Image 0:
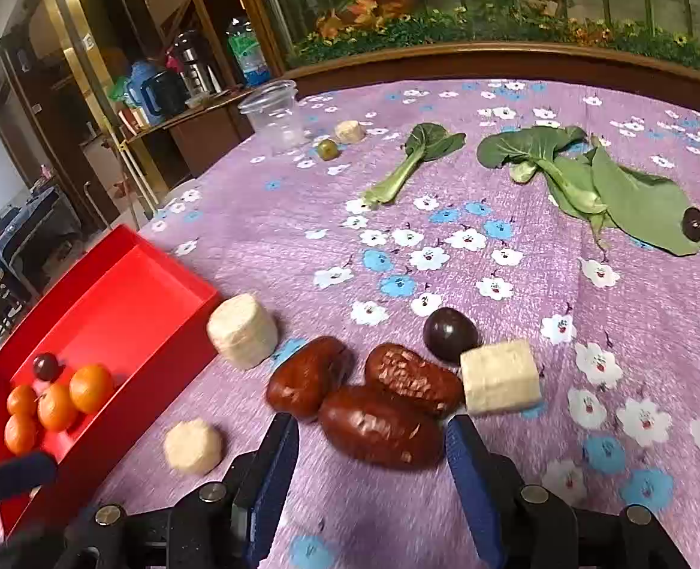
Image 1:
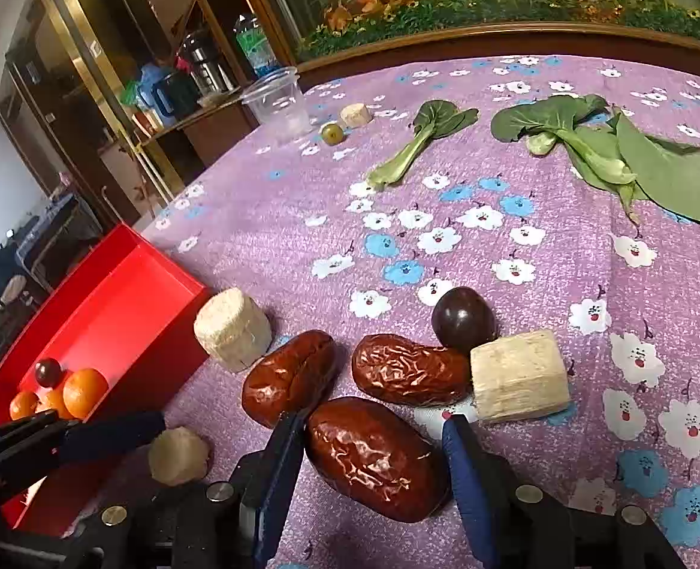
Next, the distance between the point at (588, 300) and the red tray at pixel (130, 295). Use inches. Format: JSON {"result_in": 13.2}
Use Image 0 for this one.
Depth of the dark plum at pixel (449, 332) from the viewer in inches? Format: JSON {"result_in": 6.3}
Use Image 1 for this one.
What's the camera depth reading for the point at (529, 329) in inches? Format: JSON {"result_in": 5.4}
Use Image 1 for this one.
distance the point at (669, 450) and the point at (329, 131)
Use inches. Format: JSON {"result_in": 14.6}
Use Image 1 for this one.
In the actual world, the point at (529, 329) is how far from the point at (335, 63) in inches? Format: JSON {"result_in": 53.2}
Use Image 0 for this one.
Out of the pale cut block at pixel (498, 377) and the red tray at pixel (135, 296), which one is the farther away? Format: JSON {"result": "red tray"}
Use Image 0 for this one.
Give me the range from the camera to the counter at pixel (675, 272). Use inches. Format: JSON {"result_in": 6.4}
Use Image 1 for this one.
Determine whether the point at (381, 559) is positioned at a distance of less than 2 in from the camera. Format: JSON {"result": false}
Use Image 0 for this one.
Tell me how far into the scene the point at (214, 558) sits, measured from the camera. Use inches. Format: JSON {"result_in": 2.1}
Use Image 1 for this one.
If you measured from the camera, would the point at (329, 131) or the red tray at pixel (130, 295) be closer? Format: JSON {"result": "red tray at pixel (130, 295)"}
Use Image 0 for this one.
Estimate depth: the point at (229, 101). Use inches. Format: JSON {"result_in": 51.5}
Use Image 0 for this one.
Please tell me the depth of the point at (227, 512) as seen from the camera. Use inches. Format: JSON {"result_in": 2.7}
